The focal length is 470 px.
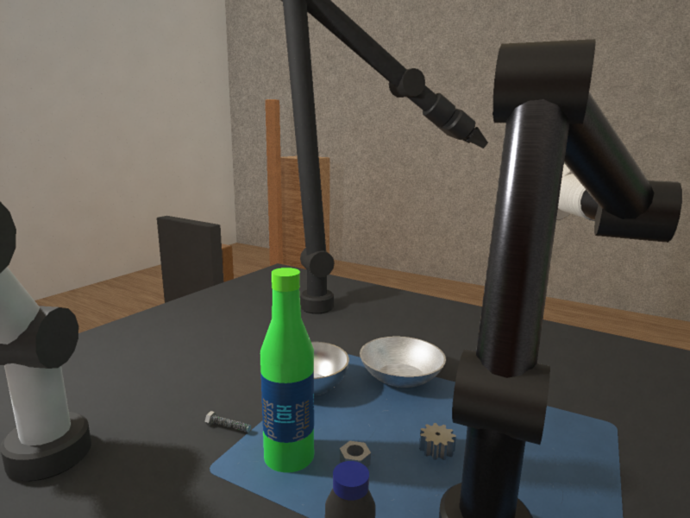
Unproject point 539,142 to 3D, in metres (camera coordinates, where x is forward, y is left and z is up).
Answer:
(0.374, -0.156, 0.093)

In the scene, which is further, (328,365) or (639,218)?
(328,365)

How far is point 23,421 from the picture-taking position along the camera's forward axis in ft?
1.68

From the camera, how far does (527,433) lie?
0.37 metres

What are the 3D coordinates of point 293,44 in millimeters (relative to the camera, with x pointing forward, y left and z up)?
(844, 93, 388)

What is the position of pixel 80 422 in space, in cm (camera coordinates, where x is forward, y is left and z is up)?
(56.0, 31.8, -19.7)

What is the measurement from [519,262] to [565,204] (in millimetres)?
303

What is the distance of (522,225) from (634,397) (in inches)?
19.28

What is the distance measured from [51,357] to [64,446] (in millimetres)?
108

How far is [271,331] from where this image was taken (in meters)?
0.51

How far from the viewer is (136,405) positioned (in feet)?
2.15

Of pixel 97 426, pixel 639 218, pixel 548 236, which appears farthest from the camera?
pixel 97 426

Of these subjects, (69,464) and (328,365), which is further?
(328,365)

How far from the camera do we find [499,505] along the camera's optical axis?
16.02 inches

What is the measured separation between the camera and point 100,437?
0.59 metres

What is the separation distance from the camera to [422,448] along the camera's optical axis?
1.878 feet

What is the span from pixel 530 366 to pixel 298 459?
0.952 feet

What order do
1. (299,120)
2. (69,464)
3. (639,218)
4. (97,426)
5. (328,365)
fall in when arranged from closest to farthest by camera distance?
1. (639,218)
2. (69,464)
3. (97,426)
4. (328,365)
5. (299,120)

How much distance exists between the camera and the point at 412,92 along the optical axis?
98.3cm

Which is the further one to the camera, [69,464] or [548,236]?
[69,464]

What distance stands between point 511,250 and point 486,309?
5.4 cm

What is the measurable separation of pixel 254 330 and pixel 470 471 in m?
0.57

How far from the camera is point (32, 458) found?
504 mm
